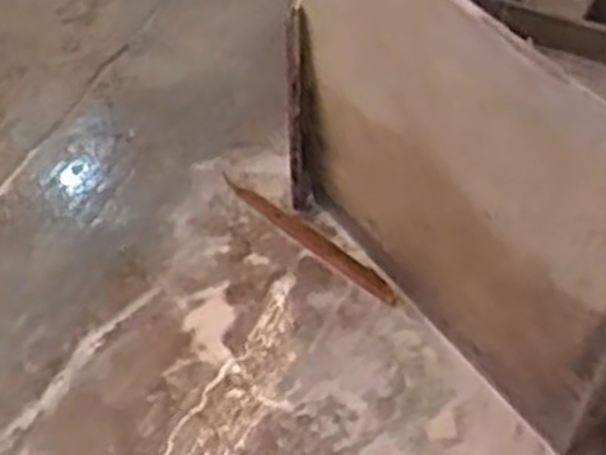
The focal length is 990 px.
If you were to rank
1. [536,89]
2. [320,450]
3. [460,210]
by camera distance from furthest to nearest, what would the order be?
1. [320,450]
2. [460,210]
3. [536,89]

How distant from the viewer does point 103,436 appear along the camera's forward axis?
134.5 cm

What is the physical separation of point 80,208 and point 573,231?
856 millimetres

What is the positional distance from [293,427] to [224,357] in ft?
0.477

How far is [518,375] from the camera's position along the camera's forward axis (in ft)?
4.356

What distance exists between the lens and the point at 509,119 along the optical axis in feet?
3.290

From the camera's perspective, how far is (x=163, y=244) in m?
1.565

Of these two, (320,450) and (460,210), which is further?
(320,450)

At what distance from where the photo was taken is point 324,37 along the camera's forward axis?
4.050 ft

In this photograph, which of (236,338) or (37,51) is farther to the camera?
(37,51)

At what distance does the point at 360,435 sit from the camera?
53.79 inches

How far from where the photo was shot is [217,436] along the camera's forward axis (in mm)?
1364

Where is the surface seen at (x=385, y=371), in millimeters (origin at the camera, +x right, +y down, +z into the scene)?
(115, 204, 1411)

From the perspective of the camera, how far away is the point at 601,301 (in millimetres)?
1047

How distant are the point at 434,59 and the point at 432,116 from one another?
0.311 ft

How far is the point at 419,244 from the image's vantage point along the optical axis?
1359 mm

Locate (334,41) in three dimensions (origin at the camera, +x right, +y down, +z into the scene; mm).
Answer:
(36, -225, 1217)

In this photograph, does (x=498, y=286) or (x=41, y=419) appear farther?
(x=41, y=419)

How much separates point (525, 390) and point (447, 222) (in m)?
0.260

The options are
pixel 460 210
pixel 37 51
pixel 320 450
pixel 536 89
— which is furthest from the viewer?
pixel 37 51

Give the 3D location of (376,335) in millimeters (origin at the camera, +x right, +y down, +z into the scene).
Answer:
(104, 156, 1434)

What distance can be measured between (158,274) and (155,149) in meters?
0.241

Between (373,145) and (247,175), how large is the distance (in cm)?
37.9
